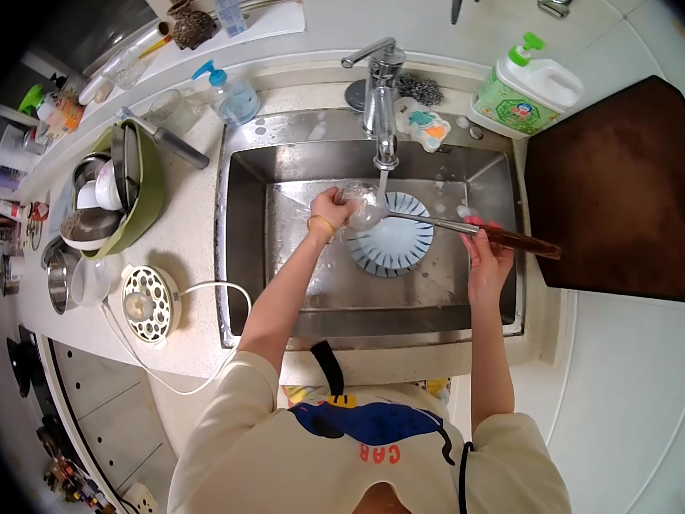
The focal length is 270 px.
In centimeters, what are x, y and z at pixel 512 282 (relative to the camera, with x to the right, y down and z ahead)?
(33.9, 4.6, 45.1)

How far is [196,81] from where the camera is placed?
1.427ft

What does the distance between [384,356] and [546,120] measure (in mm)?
538

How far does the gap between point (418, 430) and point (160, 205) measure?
609mm

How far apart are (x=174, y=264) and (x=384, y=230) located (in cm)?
47.2

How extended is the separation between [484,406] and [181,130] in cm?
80.5

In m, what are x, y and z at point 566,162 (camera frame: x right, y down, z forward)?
(0.375, -0.173, 0.308)

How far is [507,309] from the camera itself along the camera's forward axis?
17.66 inches

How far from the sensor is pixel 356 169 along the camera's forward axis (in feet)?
2.27

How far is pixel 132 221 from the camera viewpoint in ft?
1.51

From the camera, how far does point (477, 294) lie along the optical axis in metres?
0.35

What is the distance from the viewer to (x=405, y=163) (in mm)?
806

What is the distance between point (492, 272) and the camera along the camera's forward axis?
0.33 metres

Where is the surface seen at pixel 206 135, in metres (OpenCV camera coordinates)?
(-0.296, -0.263, 0.474)

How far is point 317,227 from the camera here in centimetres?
43.4

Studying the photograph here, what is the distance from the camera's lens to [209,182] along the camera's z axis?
46.7cm
